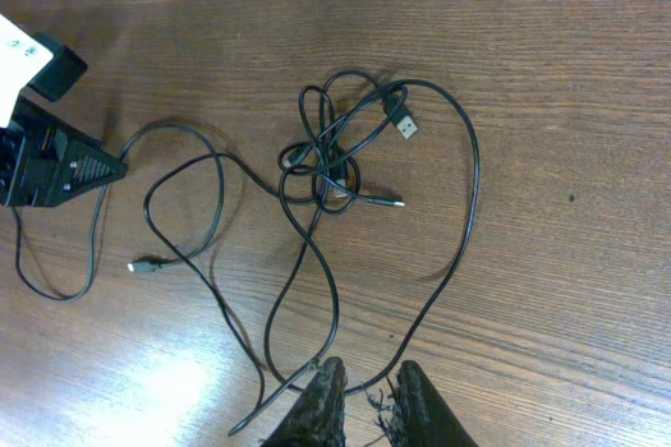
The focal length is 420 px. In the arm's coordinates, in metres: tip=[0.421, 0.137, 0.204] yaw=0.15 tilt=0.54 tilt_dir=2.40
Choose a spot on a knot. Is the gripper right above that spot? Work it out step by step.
Knot: at (334, 165)
Going straight down, the gripper lands at: (483, 273)
Gap right in the image ≈ -0.112 m
Gap up in the image ≈ 0.080 m
Image right, in the arm's axes = (cos(yaw), sin(yaw)) = (cos(0.15), sin(0.15)) = (0.989, 0.149)
Image up, in the arm's axes = (-sin(yaw), cos(yaw)) = (-0.149, 0.989)
Move = gap right × image right + gap up × image up = -0.112 × (0.989, 0.149) + 0.080 × (-0.149, 0.989) = (-0.123, 0.062) m
Goal = tip + move = (0.421, 0.137) + (-0.123, 0.062) = (0.298, 0.199) m
Distance to move = √((-0.123)² + 0.062²) = 0.138 m
Lined up (within 0.02 m)? 0.138 ≥ 0.02, so no
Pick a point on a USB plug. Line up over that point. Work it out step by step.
USB plug: at (405, 127)
Going straight down, the gripper lands at: (483, 273)
Gap right in the image ≈ -0.056 m
Gap up in the image ≈ 0.106 m
Image right, in the arm's axes = (cos(yaw), sin(yaw)) = (cos(0.15), sin(0.15)) = (0.989, 0.149)
Image up, in the arm's axes = (-sin(yaw), cos(yaw)) = (-0.149, 0.989)
Move = gap right × image right + gap up × image up = -0.056 × (0.989, 0.149) + 0.106 × (-0.149, 0.989) = (-0.071, 0.096) m
Goal = tip + move = (0.421, 0.137) + (-0.071, 0.096) = (0.350, 0.233) m
Distance to move = √((-0.071)² + 0.096²) = 0.119 m
Lined up before the move (within 0.02 m)? 0.119 ≥ 0.02, so no
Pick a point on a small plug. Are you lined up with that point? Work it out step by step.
Small plug: at (148, 265)
Going straight down, the gripper lands at: (483, 273)
Gap right in the image ≈ -0.318 m
Gap up in the image ≈ -0.008 m
Image right, in the arm's axes = (cos(yaw), sin(yaw)) = (cos(0.15), sin(0.15)) = (0.989, 0.149)
Image up, in the arm's axes = (-sin(yaw), cos(yaw)) = (-0.149, 0.989)
Move = gap right × image right + gap up × image up = -0.318 × (0.989, 0.149) + (-0.008) × (-0.149, 0.989) = (-0.313, -0.055) m
Goal = tip + move = (0.421, 0.137) + (-0.313, -0.055) = (0.108, 0.082) m
Distance to move = √((-0.313)² + (-0.055)²) = 0.318 m
Lined up (within 0.02 m)? 0.318 ≥ 0.02, so no
